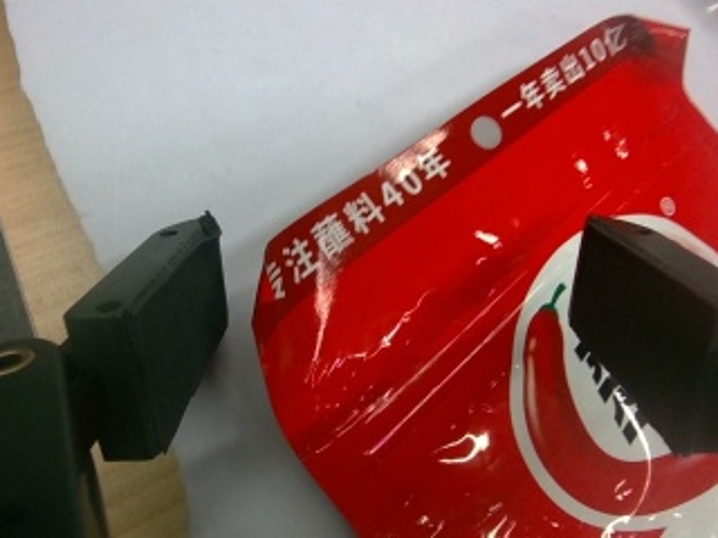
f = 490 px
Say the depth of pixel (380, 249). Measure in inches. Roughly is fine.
about 4 inches
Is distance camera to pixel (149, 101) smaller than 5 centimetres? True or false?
false
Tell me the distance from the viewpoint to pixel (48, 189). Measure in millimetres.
about 114 millimetres
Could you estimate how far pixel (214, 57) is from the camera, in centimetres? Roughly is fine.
about 13 centimetres
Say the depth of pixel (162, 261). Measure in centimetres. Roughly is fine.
about 8 centimetres
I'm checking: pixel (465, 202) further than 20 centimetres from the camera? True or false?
false
